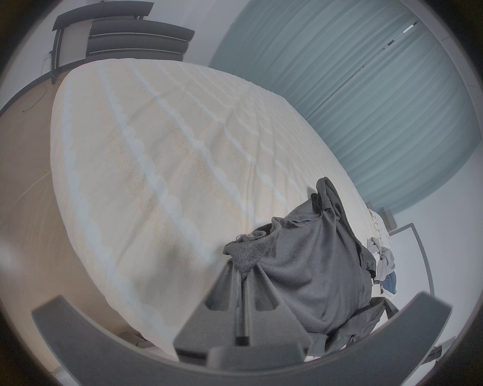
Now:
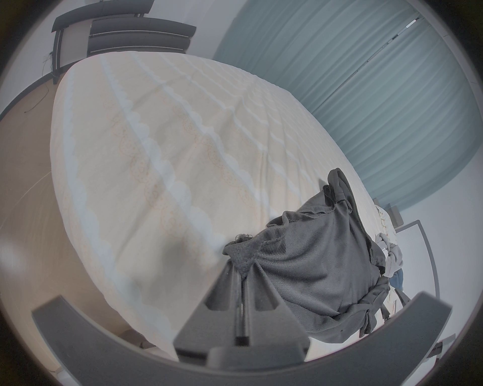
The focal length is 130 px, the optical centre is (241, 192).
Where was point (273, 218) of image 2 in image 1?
[259, 226]
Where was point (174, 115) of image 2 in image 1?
[167, 130]
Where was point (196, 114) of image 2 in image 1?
[188, 128]
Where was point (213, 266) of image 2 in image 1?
[201, 271]
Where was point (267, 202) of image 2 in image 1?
[253, 213]
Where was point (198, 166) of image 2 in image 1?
[189, 180]
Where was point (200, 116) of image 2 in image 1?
[192, 130]
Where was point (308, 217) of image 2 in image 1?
[294, 225]
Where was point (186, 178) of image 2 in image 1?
[177, 192]
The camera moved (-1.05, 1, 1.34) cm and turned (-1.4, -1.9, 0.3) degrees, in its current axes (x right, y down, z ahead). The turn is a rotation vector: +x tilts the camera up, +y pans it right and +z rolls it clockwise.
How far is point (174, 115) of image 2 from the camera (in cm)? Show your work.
Match in image 1: (167, 130)
Lens distortion: too large to triangulate
Estimated depth ≈ 13.8 cm
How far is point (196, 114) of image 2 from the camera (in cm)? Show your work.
Match in image 1: (188, 128)
Lens distortion: too large to triangulate
Estimated depth ≈ 16.0 cm
